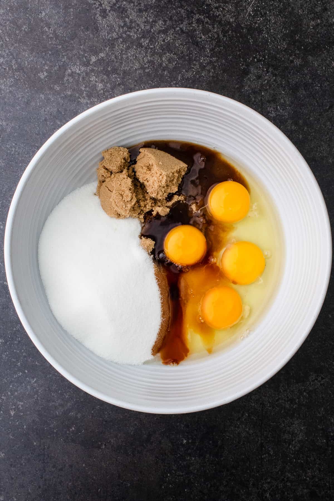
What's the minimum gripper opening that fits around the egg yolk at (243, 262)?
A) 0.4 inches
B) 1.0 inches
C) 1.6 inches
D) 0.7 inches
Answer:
C) 1.6 inches
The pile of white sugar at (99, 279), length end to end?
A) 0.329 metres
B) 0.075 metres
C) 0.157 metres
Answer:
C) 0.157 metres
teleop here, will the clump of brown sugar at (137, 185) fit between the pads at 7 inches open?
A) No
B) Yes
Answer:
B) Yes
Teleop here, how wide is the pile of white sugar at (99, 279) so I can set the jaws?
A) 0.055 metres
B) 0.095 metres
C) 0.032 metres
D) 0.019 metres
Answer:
B) 0.095 metres
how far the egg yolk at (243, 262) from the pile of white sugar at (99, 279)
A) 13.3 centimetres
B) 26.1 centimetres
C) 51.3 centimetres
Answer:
A) 13.3 centimetres
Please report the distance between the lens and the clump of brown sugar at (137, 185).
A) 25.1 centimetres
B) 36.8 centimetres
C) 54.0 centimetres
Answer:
B) 36.8 centimetres
